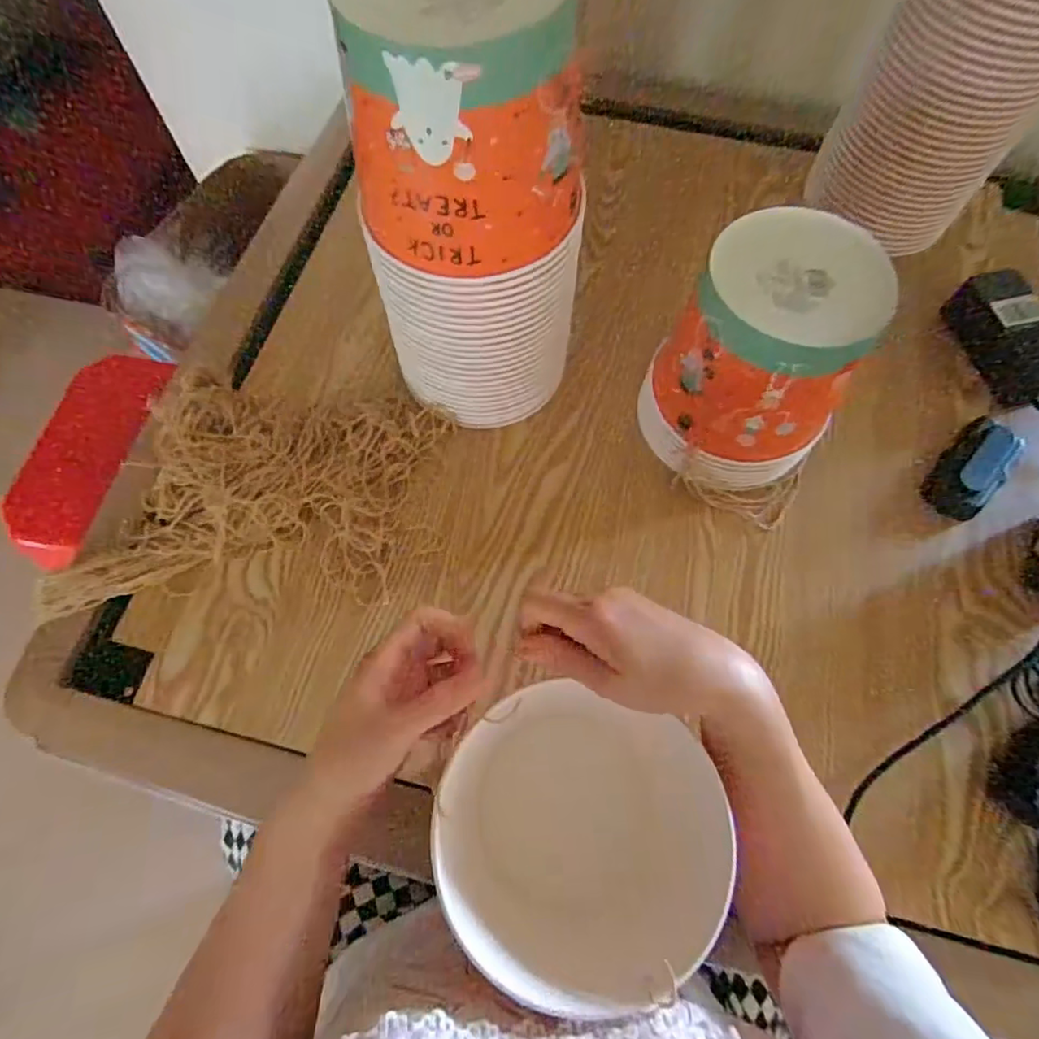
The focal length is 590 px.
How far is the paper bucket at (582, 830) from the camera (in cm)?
37.5
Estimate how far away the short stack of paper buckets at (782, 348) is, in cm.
49.9
